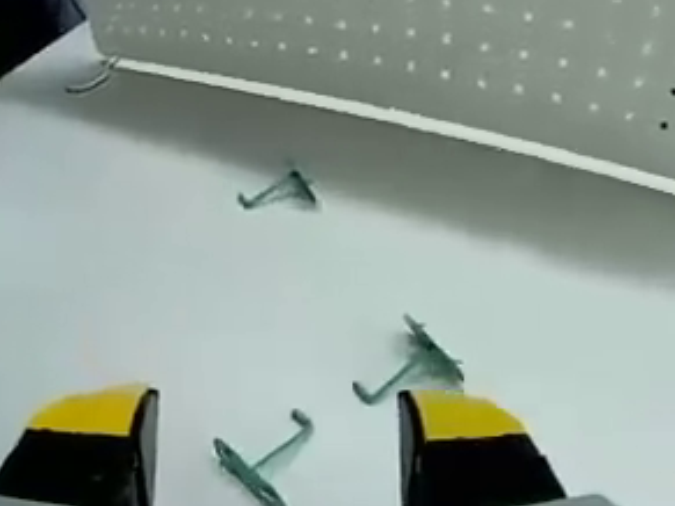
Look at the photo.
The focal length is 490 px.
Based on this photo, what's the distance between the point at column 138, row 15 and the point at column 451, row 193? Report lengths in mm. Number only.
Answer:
321
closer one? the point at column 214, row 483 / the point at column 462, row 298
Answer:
point at column 214, row 483
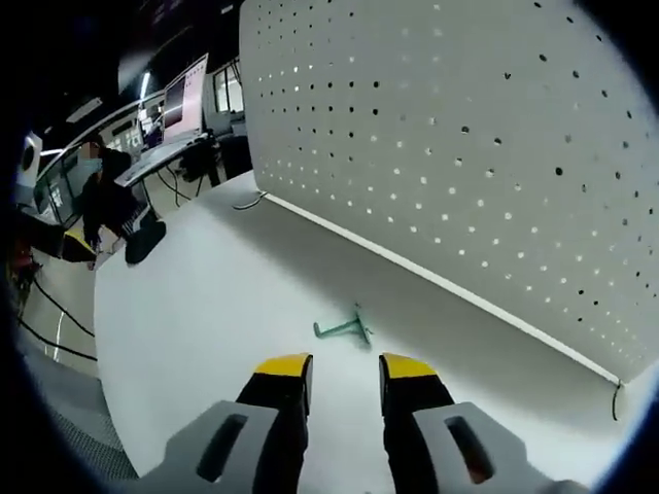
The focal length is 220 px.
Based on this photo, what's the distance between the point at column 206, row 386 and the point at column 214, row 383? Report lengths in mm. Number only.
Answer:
9
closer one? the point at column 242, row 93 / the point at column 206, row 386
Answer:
point at column 206, row 386
